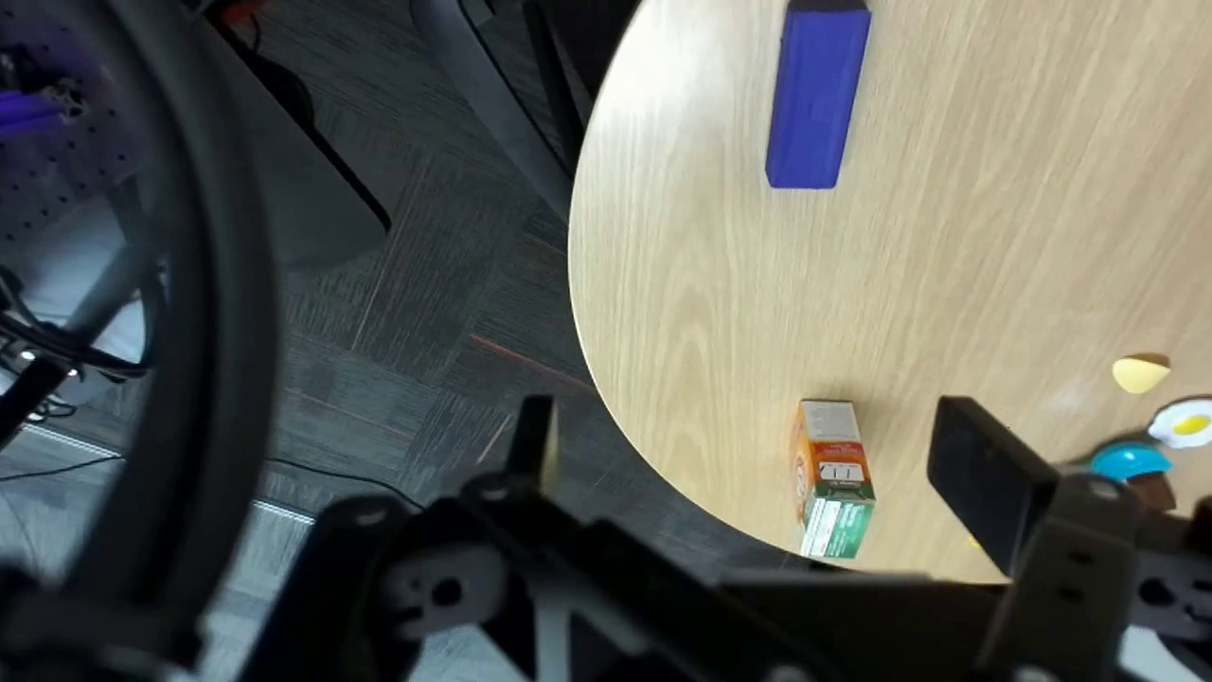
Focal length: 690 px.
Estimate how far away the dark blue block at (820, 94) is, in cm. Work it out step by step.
Actual size ≈ 5.4 cm
Edges: (776, 88), (854, 99)
Size in pixels = sqrt((854 - 776)^2 + (99 - 88)^2) = 79 px
Distance from the camera = focal length * actual size / size in pixels = 690 * 5.4 / 79 = 47.2 cm
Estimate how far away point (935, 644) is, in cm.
8.5
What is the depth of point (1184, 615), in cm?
11.3
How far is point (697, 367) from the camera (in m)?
0.666
